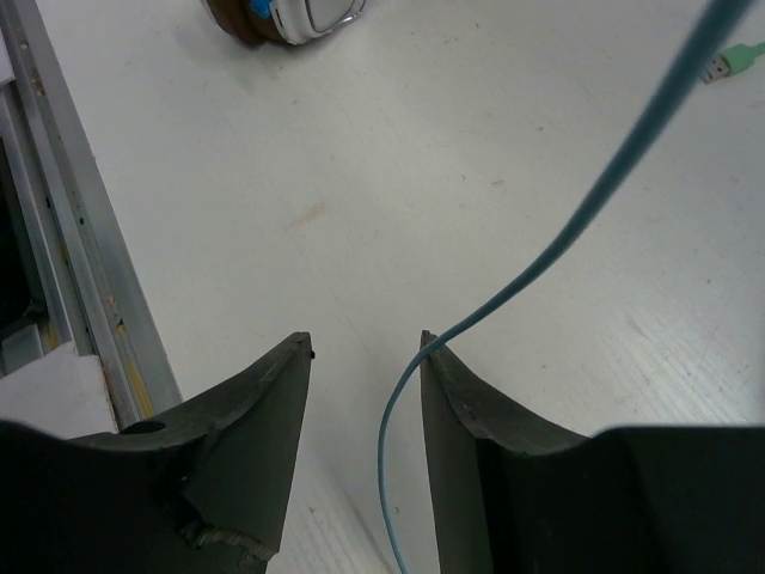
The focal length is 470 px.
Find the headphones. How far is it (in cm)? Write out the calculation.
Pixel: (254, 23)
Endpoints: (216, 22), (349, 22)
Size in the image = 349 − 216 = 133 px
Physical size ≈ 8.8 cm
Depth = focal length × physical size / size in the image = 470 × 8.8 / 133 = 31.1 cm
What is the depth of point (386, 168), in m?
0.275
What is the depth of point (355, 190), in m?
0.272
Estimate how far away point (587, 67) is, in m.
0.284
